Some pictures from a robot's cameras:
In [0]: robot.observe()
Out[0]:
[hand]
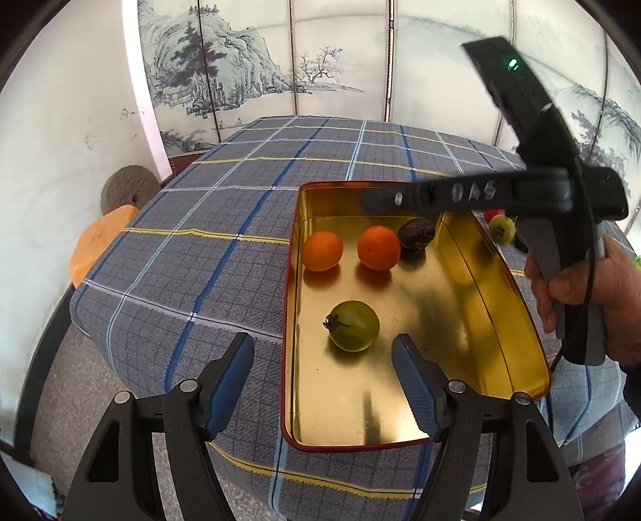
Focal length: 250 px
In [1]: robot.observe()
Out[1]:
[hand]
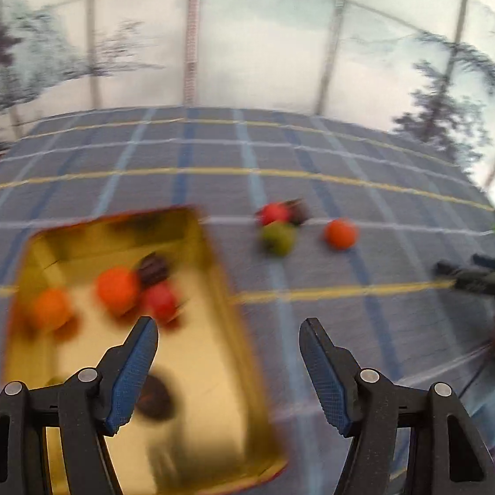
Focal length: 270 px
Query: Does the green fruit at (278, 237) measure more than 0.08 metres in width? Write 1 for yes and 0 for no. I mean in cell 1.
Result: 0
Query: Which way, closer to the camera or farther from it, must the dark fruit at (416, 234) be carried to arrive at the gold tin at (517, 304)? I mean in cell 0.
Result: Closer.
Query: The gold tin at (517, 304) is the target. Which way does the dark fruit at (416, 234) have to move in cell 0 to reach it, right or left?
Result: Right.
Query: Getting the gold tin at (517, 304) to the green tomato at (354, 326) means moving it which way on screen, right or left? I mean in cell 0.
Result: Left.
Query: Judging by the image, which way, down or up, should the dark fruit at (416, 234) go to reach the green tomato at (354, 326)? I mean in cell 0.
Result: Down.
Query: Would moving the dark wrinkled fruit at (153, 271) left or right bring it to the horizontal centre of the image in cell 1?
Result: Right.
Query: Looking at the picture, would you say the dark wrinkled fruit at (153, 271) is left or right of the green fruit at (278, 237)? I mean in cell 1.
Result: Left.
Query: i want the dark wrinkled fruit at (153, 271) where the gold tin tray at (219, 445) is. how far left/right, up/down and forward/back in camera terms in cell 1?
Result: Right by 0.058 metres, down by 0.123 metres and back by 0.069 metres.
